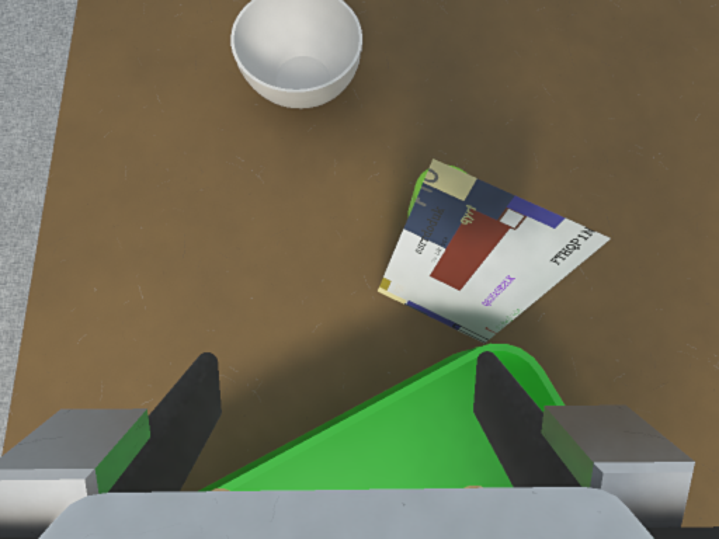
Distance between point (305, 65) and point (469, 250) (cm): 21.9
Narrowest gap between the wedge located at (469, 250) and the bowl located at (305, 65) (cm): 11.3
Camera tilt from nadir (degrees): 16
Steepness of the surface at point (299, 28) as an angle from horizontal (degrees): 52
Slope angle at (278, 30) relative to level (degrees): 55
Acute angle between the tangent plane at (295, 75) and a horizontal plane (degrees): 0
